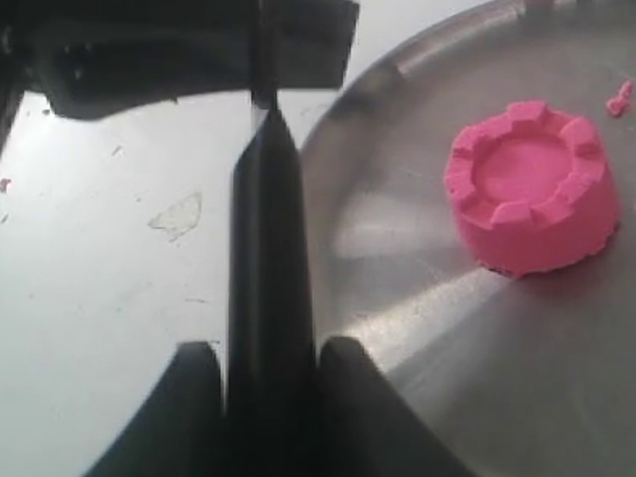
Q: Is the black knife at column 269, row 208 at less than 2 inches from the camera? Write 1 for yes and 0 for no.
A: 0
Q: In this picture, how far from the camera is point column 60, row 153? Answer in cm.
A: 48.3 centimeters, roughly.
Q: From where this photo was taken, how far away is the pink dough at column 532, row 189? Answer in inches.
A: Estimated at 13.2 inches.
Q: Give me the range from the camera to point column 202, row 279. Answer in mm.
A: 397 millimeters from the camera.
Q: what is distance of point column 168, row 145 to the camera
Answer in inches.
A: 18.0 inches from the camera.
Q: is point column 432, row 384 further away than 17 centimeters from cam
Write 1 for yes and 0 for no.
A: 1
